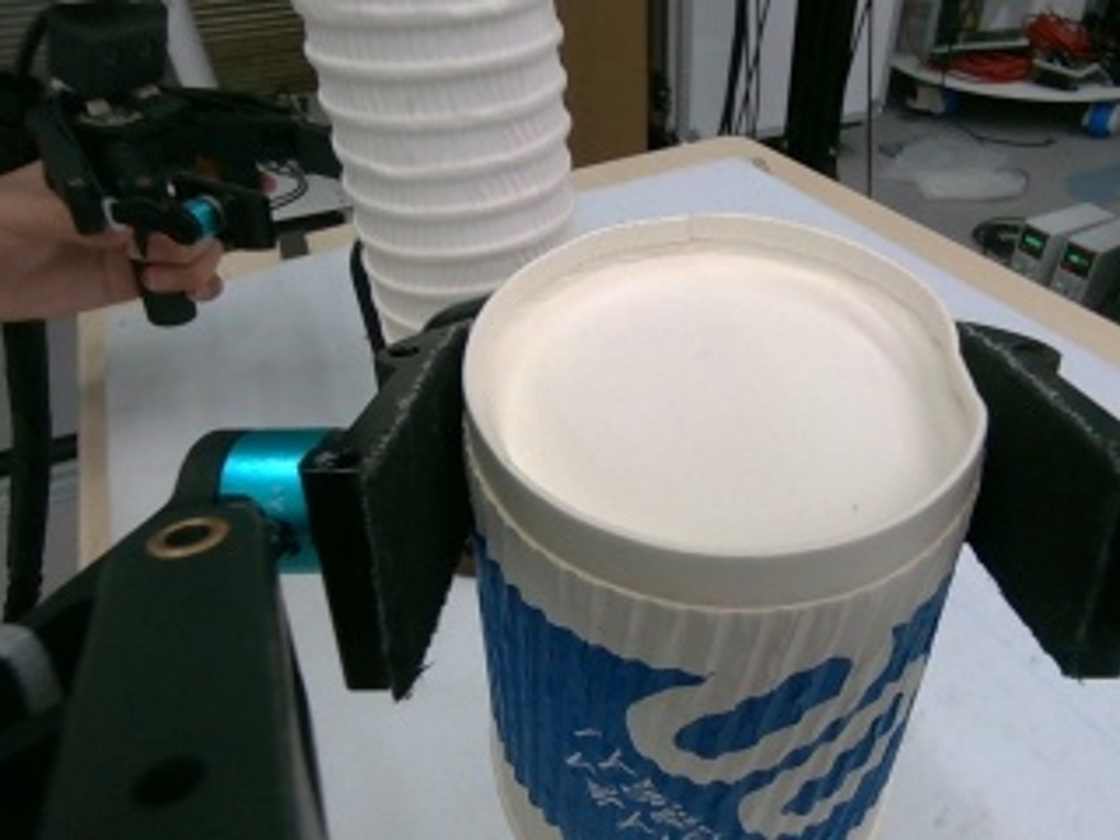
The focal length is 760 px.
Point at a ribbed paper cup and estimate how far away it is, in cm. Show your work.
Location: (726, 421)
Opposite edges: (477, 526), (964, 526)
Size in pixels = 964 - 477 = 487 px
Physical size: about 5.5 cm
Distance from the camera = focal length * physical size / size in pixels = 760 * 5.5 / 487 = 8.6 cm
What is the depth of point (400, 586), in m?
0.080
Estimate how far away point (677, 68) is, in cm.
205.7
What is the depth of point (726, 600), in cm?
7.3
